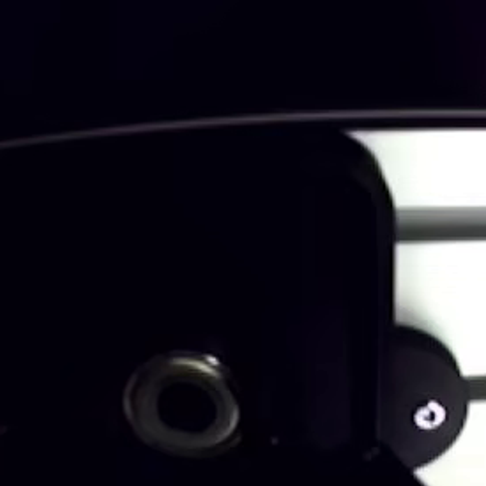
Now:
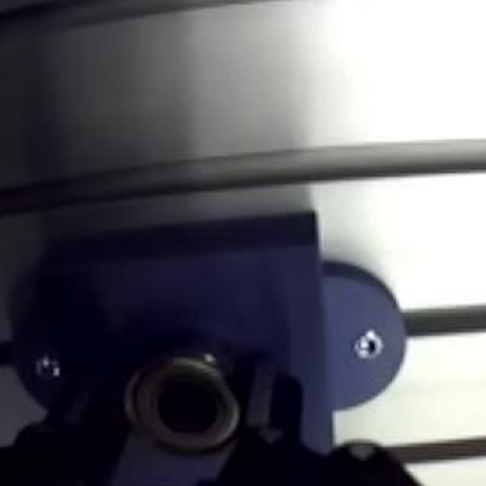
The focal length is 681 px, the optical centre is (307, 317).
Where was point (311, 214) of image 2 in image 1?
out of view
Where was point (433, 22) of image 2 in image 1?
out of view
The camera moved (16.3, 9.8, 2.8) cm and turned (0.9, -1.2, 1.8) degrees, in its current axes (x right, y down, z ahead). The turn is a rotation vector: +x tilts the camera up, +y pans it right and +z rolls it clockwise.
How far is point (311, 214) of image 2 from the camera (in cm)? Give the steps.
In image 1: out of view, so can't triangulate
Depth ≈ 18.1 cm
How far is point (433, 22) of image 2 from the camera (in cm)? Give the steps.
In image 1: out of view, so can't triangulate
Depth ≈ 15.9 cm
